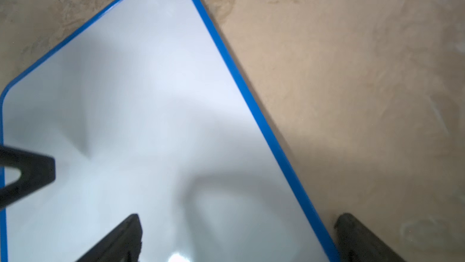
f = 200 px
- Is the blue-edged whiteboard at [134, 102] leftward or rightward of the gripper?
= left
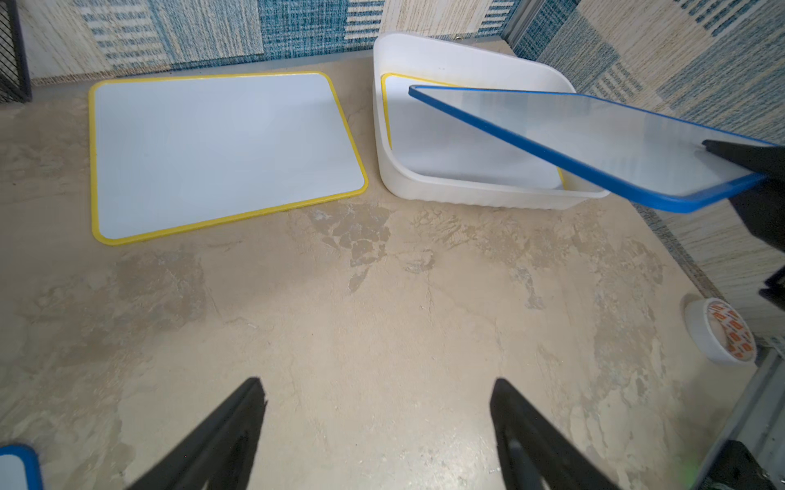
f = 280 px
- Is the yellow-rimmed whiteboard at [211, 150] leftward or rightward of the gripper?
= left
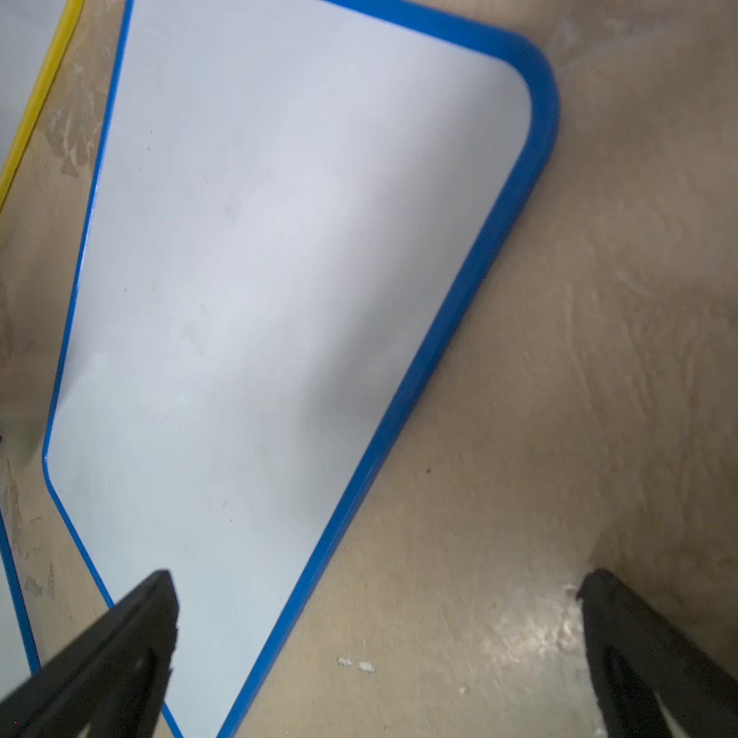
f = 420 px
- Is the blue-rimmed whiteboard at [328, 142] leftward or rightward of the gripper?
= left
